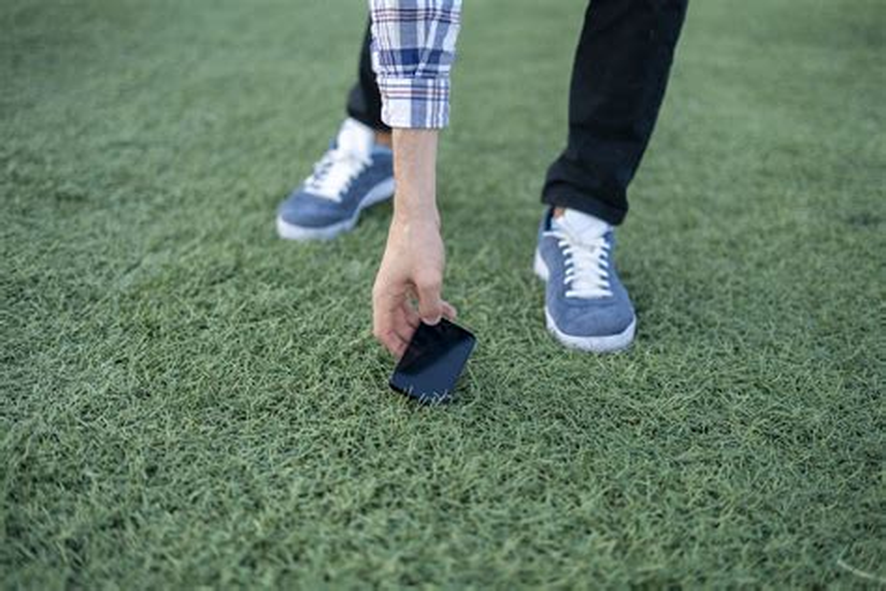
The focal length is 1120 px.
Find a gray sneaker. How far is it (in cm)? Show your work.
Location: (584, 285)
Edge pixels: (563, 216), (604, 352)
Apparent span = √((604 − 563)² + (352 − 216)²) = 142 px
Actual span ≈ 20.3 cm
Depth = focal length × actual span / apparent span = 1120 × 20.3 / 142 = 160.1 cm
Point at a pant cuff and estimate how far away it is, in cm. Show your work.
Location: (584, 204)
Edge pixels: (544, 191), (625, 216)
Apparent span = √((625 − 544)² + (216 − 191)²) = 85 px
Actual span ≈ 12.3 cm
Depth = focal length × actual span / apparent span = 1120 × 12.3 / 85 = 162.1 cm
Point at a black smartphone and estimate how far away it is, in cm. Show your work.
Location: (432, 361)
Edge pixels: (408, 395), (458, 326)
Apparent span = √((458 − 408)² + (395 − 326)²) = 85 px
Actual span ≈ 10.6 cm
Depth = focal length × actual span / apparent span = 1120 × 10.6 / 85 = 139.7 cm
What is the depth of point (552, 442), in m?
1.364
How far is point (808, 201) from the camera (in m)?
1.965
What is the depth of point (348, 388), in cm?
142.3
